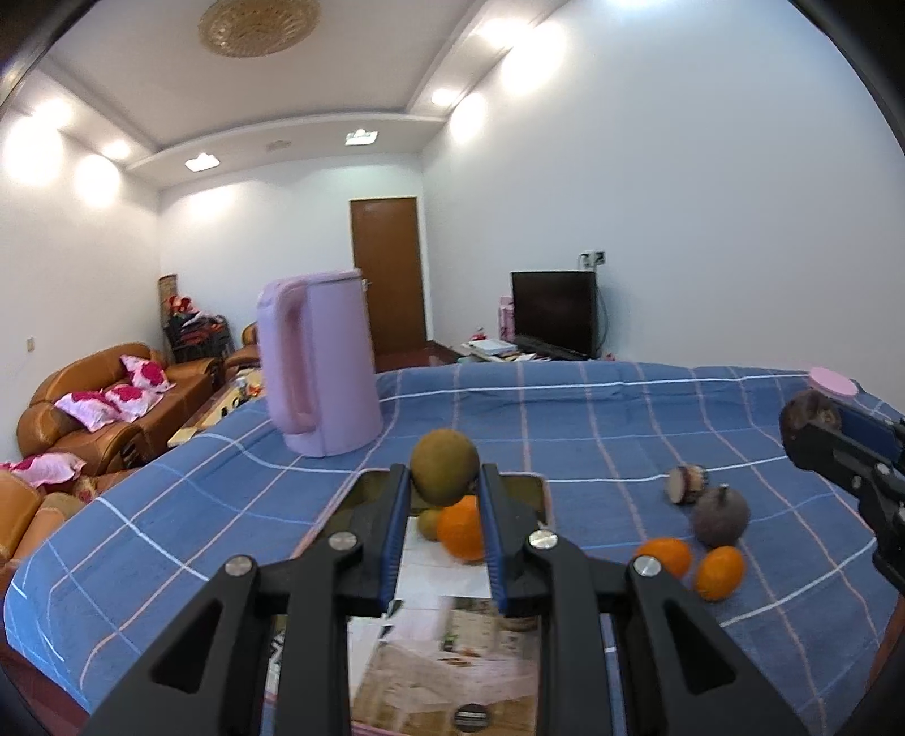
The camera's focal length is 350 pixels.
- Let me know whether the brownish-green round fruit located at 444,463 exceeds 1.1 centimetres in width.
A. Yes B. No
- A.
- What's the distance between the tall lilac kettle located at 312,320 and the brownish-green round fruit located at 444,463?
A. 29.0 centimetres B. 13.3 centimetres
- A.
- Which lies at a shorter distance from the camera: the brownish-green round fruit located at 444,463 or the tall lilac kettle located at 312,320?
A. the tall lilac kettle B. the brownish-green round fruit
- B.
